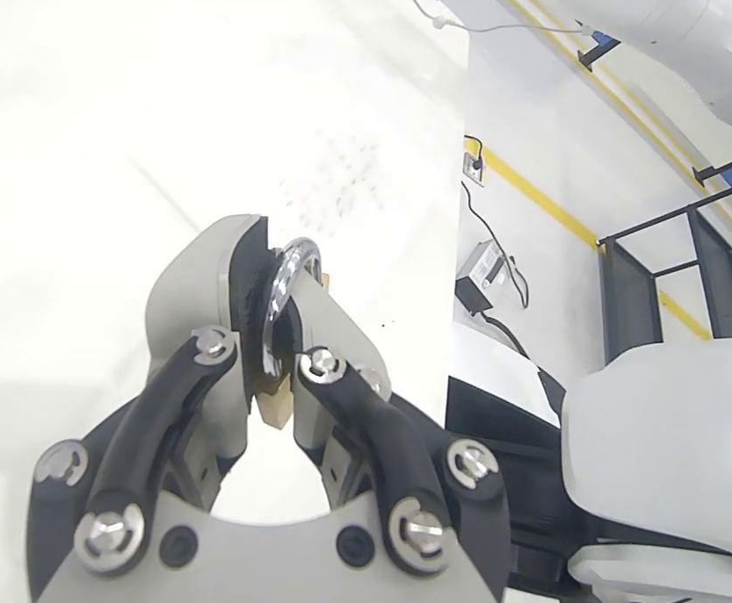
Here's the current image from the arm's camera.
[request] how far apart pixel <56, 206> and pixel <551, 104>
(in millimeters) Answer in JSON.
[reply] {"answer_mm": 2827}
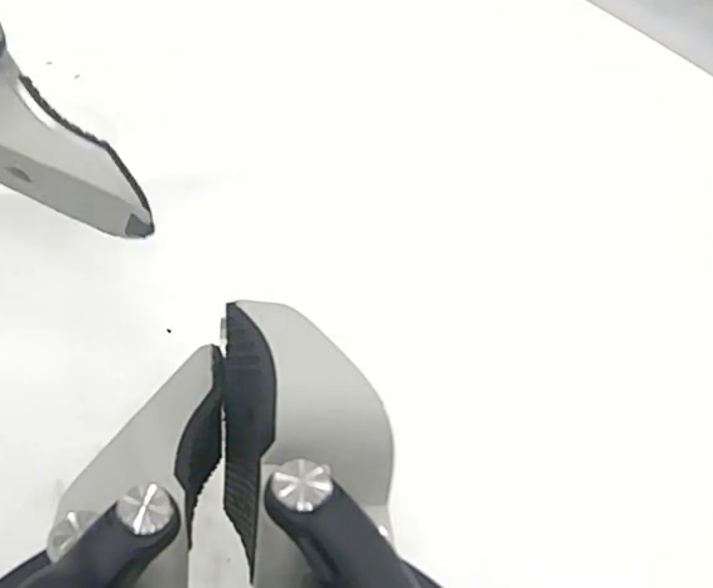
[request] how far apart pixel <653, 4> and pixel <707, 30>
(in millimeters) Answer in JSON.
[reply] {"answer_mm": 201}
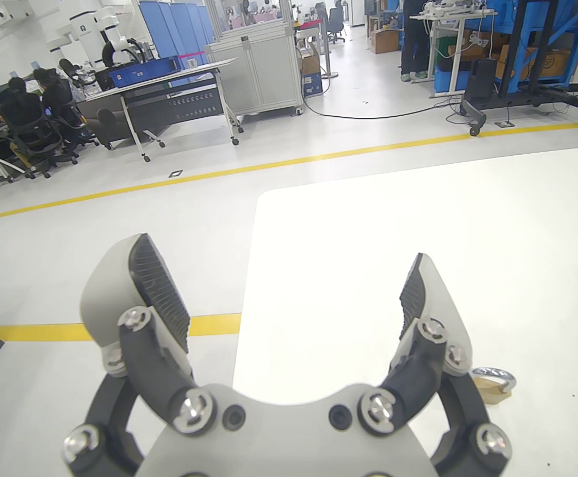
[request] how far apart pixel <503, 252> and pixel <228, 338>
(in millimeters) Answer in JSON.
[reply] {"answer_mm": 1058}
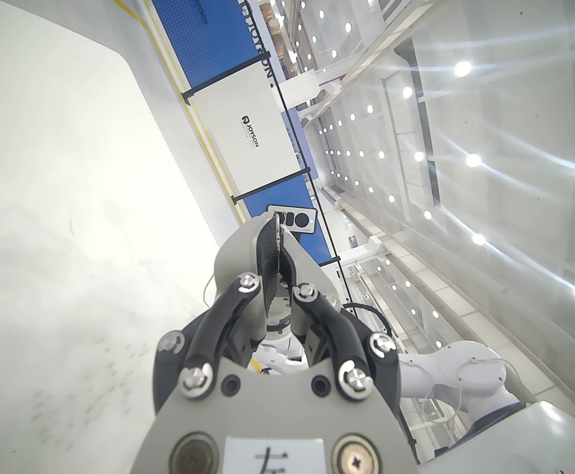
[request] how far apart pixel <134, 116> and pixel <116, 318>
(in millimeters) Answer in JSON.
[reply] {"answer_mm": 396}
